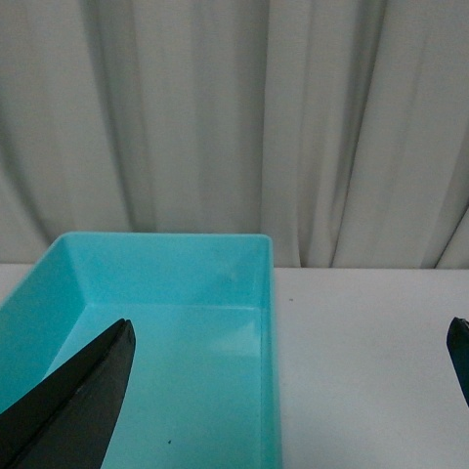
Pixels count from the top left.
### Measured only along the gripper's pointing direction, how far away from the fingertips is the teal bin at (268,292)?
22.5 cm

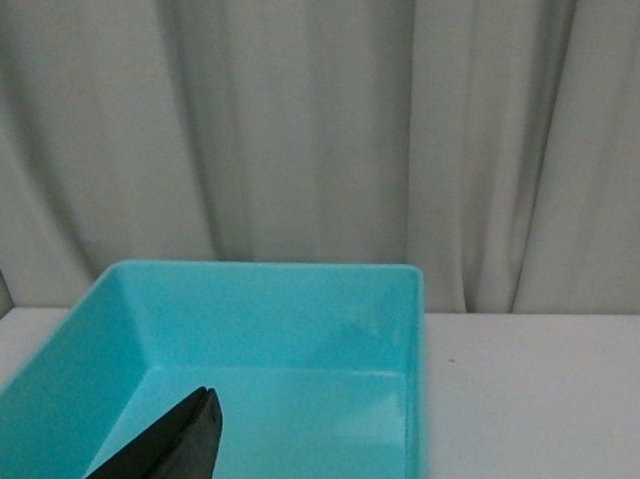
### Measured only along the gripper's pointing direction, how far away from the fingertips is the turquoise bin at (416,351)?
22.4 cm

